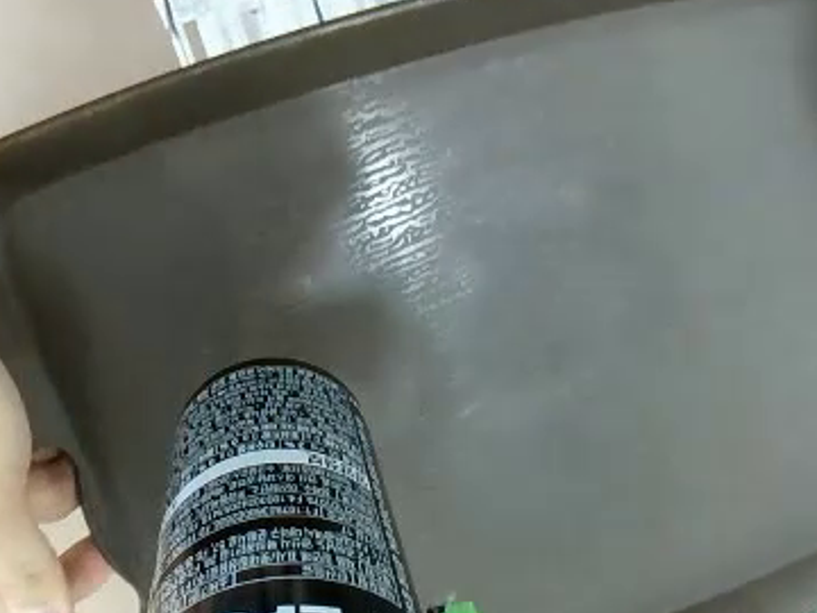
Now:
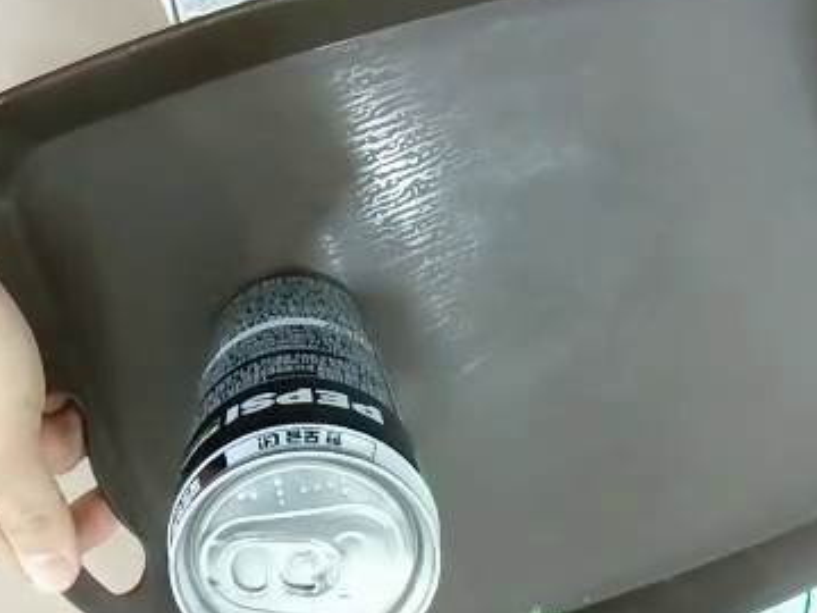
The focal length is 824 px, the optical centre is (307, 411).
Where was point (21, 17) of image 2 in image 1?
[11, 24]
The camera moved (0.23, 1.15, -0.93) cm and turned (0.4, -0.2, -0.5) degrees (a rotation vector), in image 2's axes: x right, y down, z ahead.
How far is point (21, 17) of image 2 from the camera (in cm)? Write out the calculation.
Same point in image 1: (11, 24)
Lens distortion: too large to triangulate
Depth ≈ 42.3 cm
